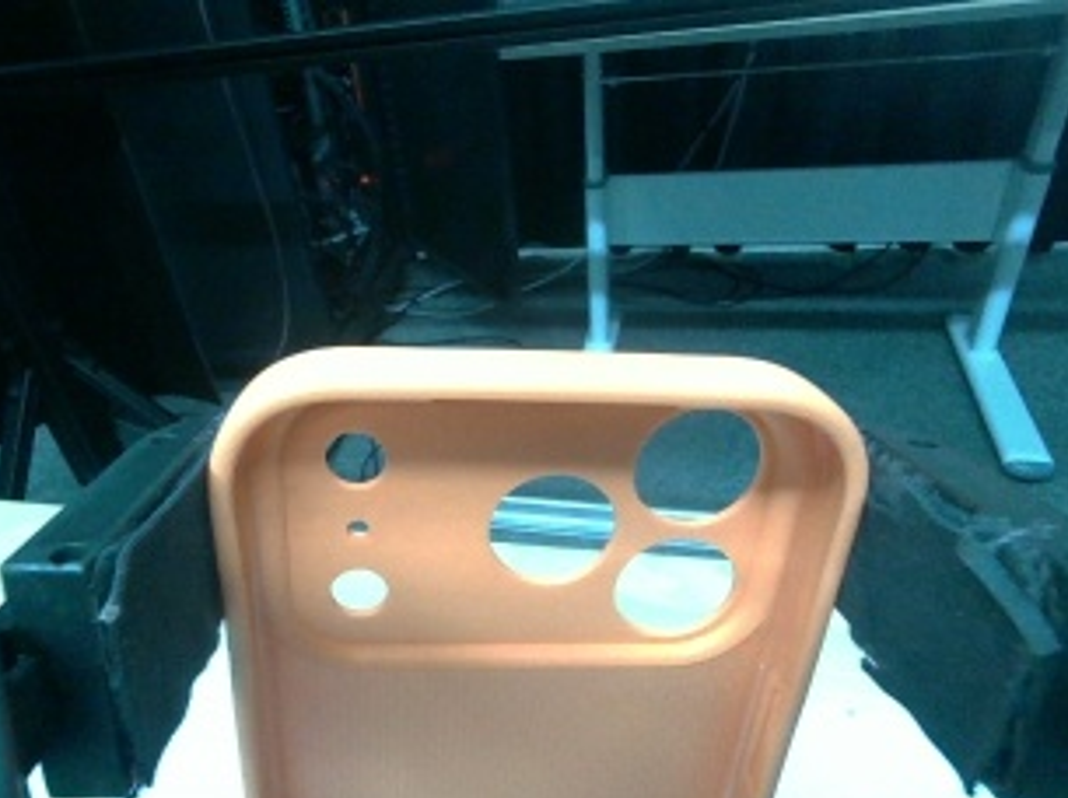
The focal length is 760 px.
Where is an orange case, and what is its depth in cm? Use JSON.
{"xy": [463, 712], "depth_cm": 10.2}
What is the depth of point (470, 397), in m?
0.08
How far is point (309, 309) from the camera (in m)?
1.54
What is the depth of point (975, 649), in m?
0.07
